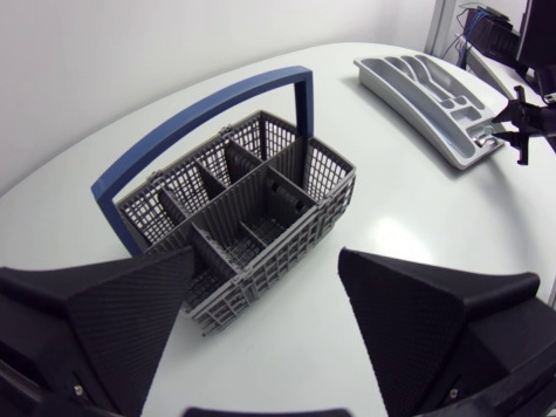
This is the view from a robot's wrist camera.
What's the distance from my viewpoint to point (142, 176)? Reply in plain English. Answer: 41.9 centimeters.
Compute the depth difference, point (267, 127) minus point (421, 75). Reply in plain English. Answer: Estimated -24.7 centimeters.
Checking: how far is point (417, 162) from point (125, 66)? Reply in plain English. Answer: approx 63.5 centimeters
